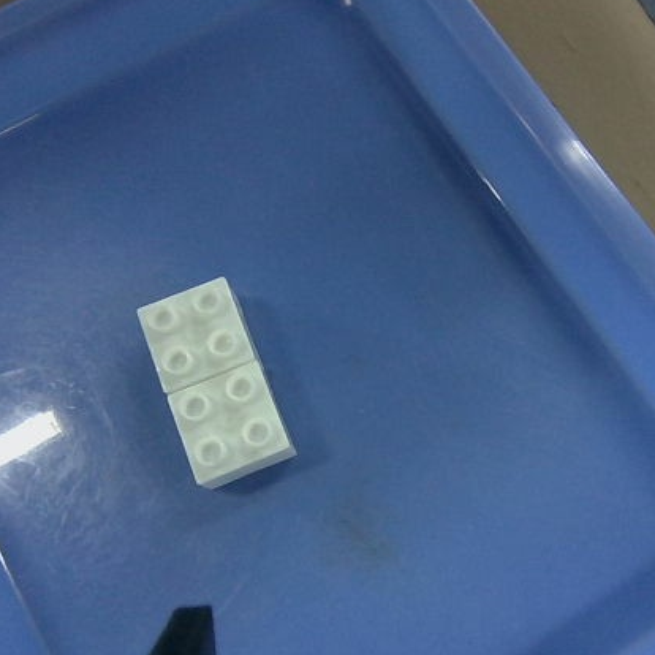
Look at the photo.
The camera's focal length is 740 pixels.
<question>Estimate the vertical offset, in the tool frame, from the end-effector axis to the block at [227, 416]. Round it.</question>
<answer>Up 1 inch</answer>
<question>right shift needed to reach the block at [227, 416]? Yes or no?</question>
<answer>No</answer>
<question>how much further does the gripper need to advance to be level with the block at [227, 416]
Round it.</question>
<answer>3 inches</answer>
